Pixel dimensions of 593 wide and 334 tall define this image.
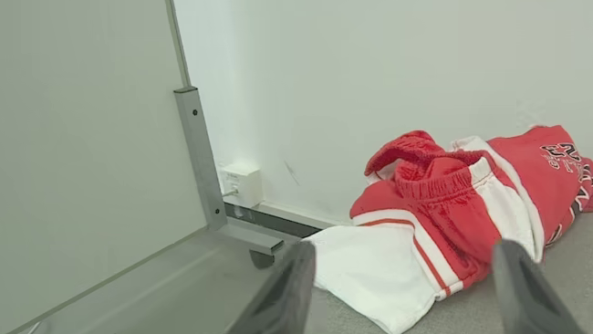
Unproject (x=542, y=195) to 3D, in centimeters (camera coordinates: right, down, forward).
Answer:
(18.3, 2.0, 30.3)

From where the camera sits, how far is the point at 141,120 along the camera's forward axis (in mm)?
877

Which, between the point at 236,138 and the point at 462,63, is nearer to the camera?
the point at 462,63

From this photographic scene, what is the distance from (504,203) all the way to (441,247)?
0.178 feet

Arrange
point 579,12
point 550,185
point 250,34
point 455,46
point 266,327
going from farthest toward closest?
point 250,34 → point 455,46 → point 579,12 → point 550,185 → point 266,327

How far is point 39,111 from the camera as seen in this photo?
0.762 meters

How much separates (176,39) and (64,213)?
1.178ft

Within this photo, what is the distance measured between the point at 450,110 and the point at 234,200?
1.999ft

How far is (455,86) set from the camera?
0.720 metres

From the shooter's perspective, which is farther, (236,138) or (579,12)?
(236,138)

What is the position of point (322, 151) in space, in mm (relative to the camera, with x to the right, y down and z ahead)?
(57, -30, 955)

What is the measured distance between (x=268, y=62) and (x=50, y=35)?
371 millimetres

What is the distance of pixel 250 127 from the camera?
1068mm

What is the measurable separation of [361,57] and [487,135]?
0.270 meters

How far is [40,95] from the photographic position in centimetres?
76.2

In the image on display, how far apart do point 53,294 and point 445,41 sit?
772 mm

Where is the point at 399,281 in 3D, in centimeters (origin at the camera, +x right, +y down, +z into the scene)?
(7.2, 8.3, 30.6)

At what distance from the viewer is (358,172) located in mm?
904

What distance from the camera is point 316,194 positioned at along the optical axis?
100.7 cm

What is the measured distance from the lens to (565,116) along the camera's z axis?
2.024ft

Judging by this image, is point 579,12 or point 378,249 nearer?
point 378,249

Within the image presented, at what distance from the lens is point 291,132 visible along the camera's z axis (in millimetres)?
994

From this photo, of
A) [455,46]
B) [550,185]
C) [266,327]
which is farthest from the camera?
[455,46]
